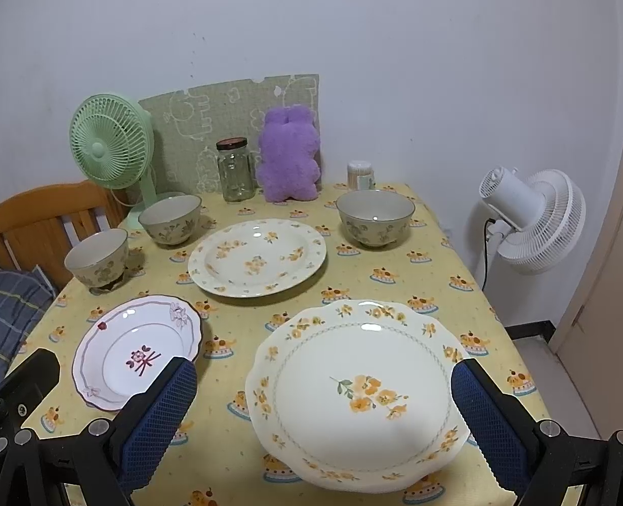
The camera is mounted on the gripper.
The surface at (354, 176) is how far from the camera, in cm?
Roughly 67.5 centimetres.
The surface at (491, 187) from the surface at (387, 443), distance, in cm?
Roughly 61.9 centimetres.
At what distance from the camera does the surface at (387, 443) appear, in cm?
Roughly 22.3 centimetres.
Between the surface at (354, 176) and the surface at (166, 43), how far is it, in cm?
Roughly 57.2 centimetres.
